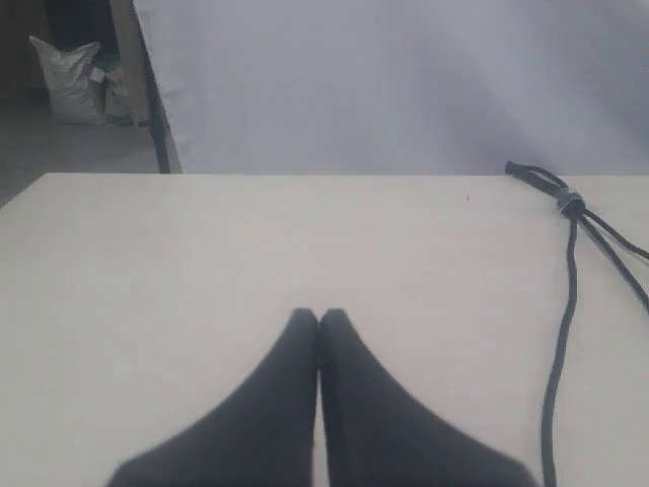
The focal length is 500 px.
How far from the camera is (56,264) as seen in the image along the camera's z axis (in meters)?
0.499

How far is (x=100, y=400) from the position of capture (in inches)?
13.77

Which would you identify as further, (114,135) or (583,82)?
(114,135)

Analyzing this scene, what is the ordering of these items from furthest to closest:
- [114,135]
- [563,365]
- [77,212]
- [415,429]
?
[114,135]
[77,212]
[563,365]
[415,429]

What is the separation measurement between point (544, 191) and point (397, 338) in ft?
1.234

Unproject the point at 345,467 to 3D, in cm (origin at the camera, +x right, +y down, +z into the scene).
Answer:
(0.2, 2.6, 5.4)

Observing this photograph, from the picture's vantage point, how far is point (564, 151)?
0.948 meters

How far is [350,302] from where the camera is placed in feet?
1.472

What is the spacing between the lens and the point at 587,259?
51.0cm

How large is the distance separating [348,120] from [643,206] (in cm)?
47.3

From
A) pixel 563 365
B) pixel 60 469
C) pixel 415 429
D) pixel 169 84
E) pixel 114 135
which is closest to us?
pixel 415 429

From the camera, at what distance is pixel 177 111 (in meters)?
0.888

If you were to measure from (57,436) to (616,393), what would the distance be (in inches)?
14.87

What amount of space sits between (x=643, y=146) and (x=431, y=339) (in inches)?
30.63

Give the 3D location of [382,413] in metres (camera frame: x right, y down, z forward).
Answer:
(0.008, 0.027, 0.070)

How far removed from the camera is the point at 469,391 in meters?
0.358

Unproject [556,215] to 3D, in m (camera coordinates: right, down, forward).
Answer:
(0.280, -0.007, 0.604)

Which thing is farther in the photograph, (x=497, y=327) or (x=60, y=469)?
(x=497, y=327)

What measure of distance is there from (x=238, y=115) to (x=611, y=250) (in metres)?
0.618

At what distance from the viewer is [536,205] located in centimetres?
62.7

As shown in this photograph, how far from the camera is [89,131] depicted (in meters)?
2.419

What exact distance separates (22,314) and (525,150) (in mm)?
845

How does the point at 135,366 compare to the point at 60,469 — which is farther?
the point at 135,366
